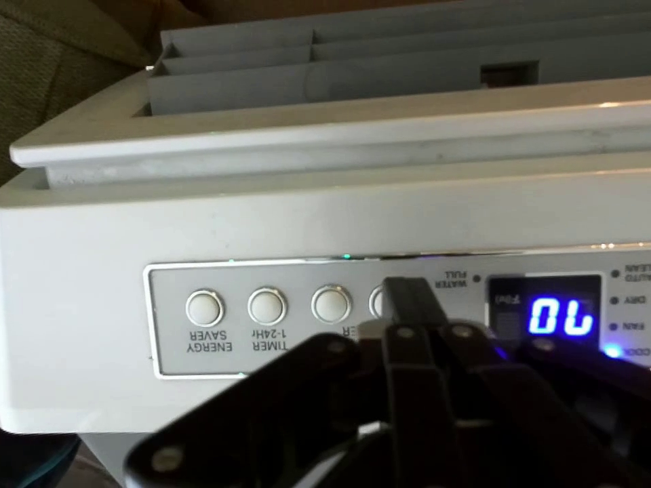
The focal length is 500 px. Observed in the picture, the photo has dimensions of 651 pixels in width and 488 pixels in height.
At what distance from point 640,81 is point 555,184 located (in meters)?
0.064

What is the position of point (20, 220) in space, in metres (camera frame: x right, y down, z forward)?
(-0.127, -0.010, 0.205)

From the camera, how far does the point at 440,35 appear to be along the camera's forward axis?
24.0 cm

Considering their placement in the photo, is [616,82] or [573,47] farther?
[573,47]

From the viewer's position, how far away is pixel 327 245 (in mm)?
192

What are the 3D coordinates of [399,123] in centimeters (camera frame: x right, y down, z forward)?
(2.8, -4.6, 19.1)

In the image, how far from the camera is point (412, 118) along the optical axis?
0.191 metres

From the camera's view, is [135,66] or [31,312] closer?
[31,312]

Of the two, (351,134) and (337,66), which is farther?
(337,66)

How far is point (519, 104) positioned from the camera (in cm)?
19.2

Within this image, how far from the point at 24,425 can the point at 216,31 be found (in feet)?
0.681

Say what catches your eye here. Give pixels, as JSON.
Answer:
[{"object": "small button", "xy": [376, 303]}]

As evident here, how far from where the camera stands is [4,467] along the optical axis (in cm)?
29.4

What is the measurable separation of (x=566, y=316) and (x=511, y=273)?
0.086ft

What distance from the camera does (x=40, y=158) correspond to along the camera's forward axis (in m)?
0.209

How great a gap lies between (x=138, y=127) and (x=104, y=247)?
0.055m

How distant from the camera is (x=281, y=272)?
0.641 feet

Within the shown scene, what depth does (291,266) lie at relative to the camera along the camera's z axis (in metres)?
0.195
